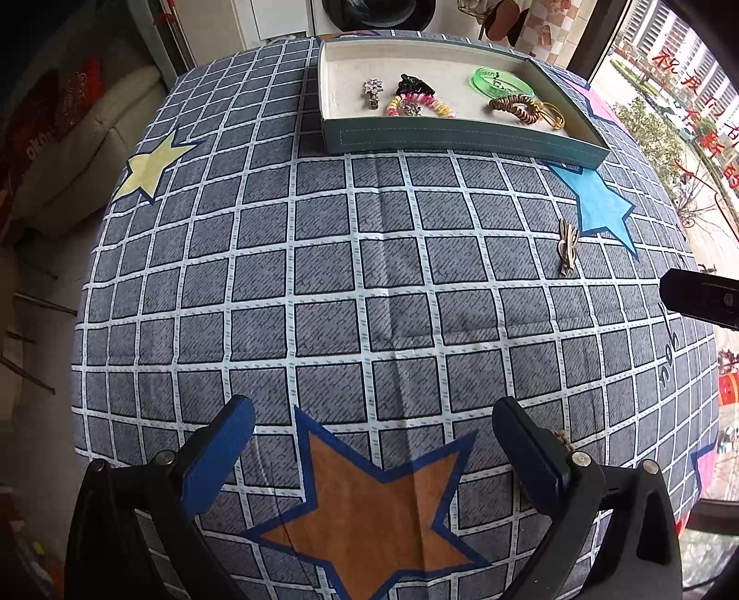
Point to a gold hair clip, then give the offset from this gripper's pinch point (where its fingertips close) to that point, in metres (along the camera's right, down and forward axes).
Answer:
(568, 247), offset (0.151, -0.087, 0.047)

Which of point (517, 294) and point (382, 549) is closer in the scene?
point (382, 549)

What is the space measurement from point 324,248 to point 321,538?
0.182 meters

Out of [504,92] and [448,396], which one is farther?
[504,92]

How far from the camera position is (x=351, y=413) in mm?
151

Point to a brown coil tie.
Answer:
(515, 107)

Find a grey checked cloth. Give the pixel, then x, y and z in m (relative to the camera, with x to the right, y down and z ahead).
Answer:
(323, 277), at (-0.030, -0.024, 0.172)

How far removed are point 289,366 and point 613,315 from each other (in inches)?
9.56

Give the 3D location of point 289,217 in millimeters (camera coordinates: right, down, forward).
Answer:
(-58, -68, 185)

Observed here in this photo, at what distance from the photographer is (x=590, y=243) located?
185 millimetres

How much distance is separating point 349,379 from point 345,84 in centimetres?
29.1

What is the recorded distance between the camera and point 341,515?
135mm

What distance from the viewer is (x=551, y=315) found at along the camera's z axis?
0.546 feet

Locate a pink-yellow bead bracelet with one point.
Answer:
[418,105]

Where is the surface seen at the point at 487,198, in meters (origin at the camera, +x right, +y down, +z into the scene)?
(0.088, -0.089, 0.191)

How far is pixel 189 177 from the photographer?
0.198 m

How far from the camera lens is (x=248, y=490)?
5.38 inches

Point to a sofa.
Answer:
(78, 152)

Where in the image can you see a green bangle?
[500,80]

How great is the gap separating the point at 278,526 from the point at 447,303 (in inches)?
6.79

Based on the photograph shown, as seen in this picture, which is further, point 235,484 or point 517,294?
point 517,294

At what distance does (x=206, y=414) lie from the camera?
0.148 metres

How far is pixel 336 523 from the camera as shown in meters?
0.133
